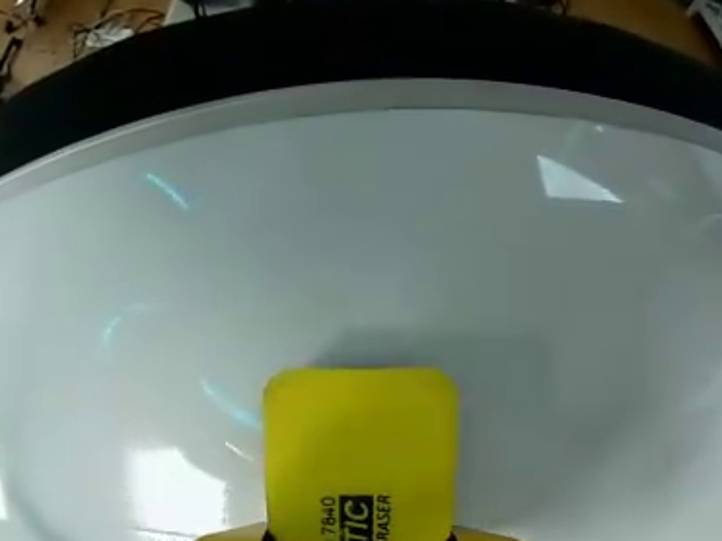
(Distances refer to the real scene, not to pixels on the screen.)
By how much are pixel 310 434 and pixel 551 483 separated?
0.286 ft

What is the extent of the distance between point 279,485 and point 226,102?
14.0 centimetres

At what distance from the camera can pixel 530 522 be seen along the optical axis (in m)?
0.110

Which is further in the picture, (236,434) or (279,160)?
(279,160)

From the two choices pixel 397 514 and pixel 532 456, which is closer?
pixel 397 514

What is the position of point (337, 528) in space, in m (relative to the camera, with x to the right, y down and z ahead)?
(-0.005, 0.059, 0.080)

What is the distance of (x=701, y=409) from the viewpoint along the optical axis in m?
0.119

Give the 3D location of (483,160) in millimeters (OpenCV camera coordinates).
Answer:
(44, -41, 142)

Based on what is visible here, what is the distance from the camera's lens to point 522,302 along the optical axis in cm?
12.9

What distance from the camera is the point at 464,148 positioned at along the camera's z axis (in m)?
0.143

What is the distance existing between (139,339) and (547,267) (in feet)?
0.470

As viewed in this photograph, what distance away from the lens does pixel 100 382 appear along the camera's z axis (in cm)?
12.2

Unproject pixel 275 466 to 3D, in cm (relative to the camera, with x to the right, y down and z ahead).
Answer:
(-2.0, 4.4, 8.5)

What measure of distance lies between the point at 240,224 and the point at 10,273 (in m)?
0.114

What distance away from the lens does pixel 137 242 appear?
13.5 cm

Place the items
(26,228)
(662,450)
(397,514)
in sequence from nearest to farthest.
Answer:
(397,514), (662,450), (26,228)

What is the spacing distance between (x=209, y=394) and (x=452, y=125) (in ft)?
0.419

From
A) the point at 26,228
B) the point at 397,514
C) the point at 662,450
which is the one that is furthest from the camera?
the point at 26,228

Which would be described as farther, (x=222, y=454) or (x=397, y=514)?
(x=222, y=454)

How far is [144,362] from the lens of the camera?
4.87 inches

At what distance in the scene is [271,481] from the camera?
8.4 centimetres

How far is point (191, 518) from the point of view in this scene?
110mm
